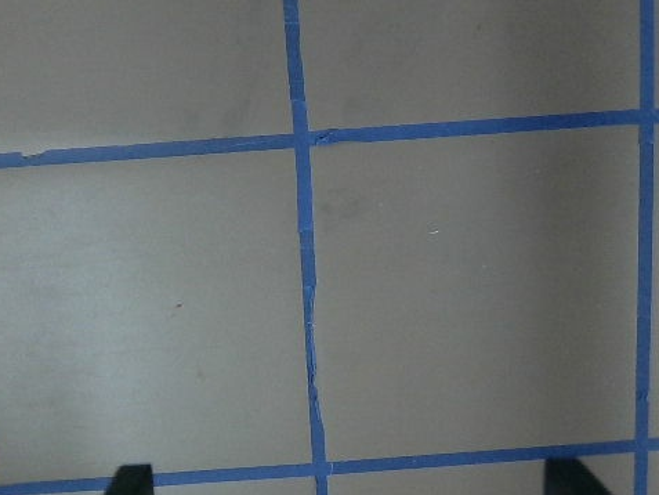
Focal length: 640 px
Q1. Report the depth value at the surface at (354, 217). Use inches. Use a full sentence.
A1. Seen from the camera, the surface at (354, 217) lies at a depth of 17.6 in.

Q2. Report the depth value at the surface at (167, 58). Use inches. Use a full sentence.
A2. Seen from the camera, the surface at (167, 58) lies at a depth of 16.6 in.

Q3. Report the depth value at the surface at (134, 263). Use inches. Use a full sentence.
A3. Seen from the camera, the surface at (134, 263) lies at a depth of 17.3 in.

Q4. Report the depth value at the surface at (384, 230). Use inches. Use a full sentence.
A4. Seen from the camera, the surface at (384, 230) lies at a depth of 17.7 in.

